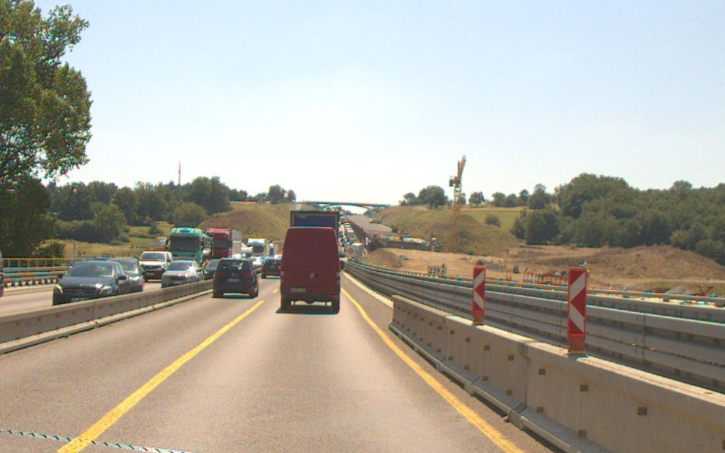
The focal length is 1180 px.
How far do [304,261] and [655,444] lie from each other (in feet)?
97.1

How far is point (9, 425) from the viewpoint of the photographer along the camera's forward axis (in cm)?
1051

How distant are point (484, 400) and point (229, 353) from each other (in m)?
7.02

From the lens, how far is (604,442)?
30.0ft

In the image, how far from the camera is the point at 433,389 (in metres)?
14.8

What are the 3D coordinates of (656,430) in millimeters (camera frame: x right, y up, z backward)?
(1931, -1284, -7948)

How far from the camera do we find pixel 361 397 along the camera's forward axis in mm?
13846

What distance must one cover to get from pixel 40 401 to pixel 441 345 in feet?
25.7

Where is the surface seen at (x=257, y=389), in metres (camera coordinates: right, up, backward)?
(-1.28, -1.89, -14.34)

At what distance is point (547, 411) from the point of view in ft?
36.0

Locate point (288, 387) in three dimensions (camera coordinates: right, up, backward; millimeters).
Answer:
(-932, -1925, -14721)

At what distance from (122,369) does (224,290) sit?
3244 centimetres

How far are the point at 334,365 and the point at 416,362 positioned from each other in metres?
1.66

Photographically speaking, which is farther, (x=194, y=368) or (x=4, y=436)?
(x=194, y=368)

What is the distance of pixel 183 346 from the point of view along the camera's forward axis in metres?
21.1

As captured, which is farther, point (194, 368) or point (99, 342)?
point (99, 342)

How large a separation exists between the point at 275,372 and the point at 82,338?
7.39 metres

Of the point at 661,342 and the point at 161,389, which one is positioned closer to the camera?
the point at 661,342

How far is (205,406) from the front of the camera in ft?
40.8

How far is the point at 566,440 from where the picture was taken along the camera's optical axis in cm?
982

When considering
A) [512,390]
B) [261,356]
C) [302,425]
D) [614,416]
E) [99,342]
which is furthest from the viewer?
[99,342]

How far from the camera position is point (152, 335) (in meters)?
24.4

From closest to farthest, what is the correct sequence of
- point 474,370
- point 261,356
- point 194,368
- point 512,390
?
point 512,390 < point 474,370 < point 194,368 < point 261,356
